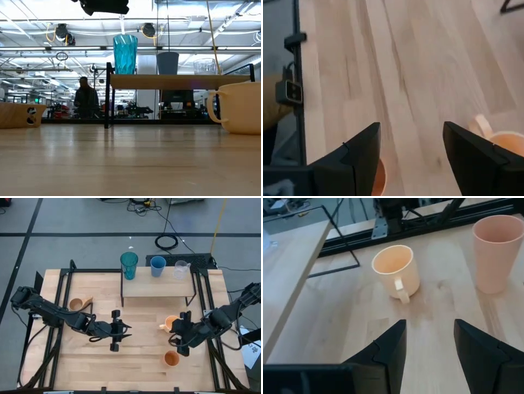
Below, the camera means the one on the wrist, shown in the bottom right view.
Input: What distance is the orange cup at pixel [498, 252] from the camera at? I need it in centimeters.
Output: 26.5 cm.
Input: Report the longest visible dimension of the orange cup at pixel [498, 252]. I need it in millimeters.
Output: 140 mm.
